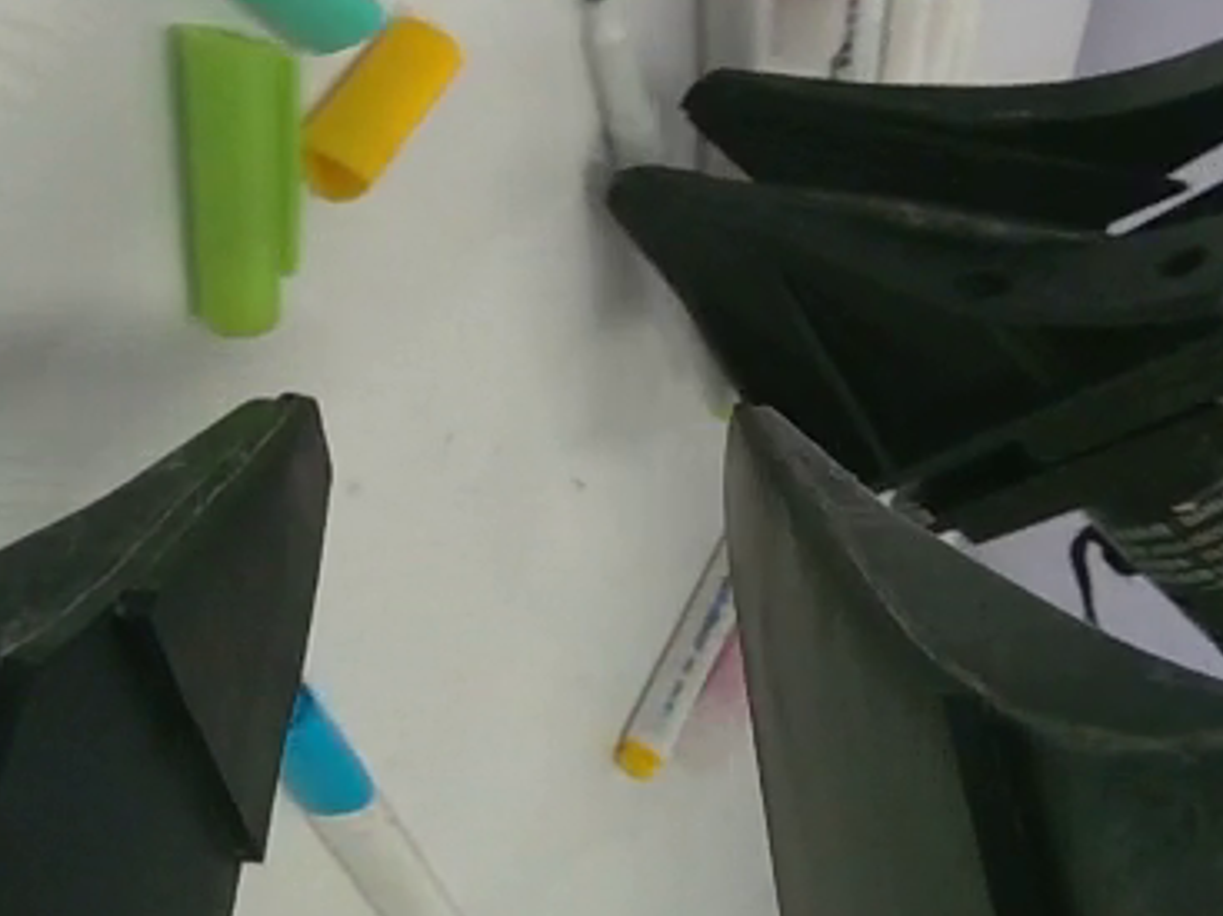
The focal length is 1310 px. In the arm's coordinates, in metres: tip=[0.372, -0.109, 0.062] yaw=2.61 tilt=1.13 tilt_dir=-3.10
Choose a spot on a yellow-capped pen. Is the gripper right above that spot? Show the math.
Yellow-capped pen: at (681, 661)
Where the gripper would land: (168, 326)
Offset right in the picture ≈ 0.176 m
Offset up in the picture ≈ -0.174 m
Picture right, in the arm's axes = (cos(yaw), sin(yaw)) = (cos(2.61), sin(2.61)) = (-0.862, 0.507)
Picture up, in the arm's axes = (-sin(yaw), cos(yaw)) = (-0.507, -0.862)
Move = offset right * picture right + offset up * picture up = 0.176 * (-0.862, 0.507) + (-0.174) * (-0.507, -0.862) = (-0.063, 0.239) m
New position = tip + move = (0.372, -0.109) + (-0.063, 0.239) = (0.309, 0.130) m
Distance to move = sqrt((-0.063)^2 + 0.239^2) = 0.247 m
Lined up (within 0.02 m)? 0.247 >= 0.02, so no
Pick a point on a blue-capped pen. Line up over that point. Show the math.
Blue-capped pen: at (364, 821)
Where the gripper would land: (168, 326)
Offset right in the picture ≈ 0.028 m
Offset up in the picture ≈ -0.108 m
Picture right, in the arm's axes = (cos(yaw), sin(yaw)) = (cos(2.61), sin(2.61)) = (-0.862, 0.507)
Picture up, in the arm's axes = (-sin(yaw), cos(yaw)) = (-0.507, -0.862)
Move = offset right * picture right + offset up * picture up = 0.028 * (-0.862, 0.507) + (-0.108) * (-0.507, -0.862) = (0.031, 0.107) m
New position = tip + move = (0.372, -0.109) + (0.031, 0.107) = (0.403, -0.002) m
Distance to move = sqrt(0.031^2 + 0.107^2) = 0.111 m
Lined up before the move (within 0.02 m)? 0.111 >= 0.02, so no
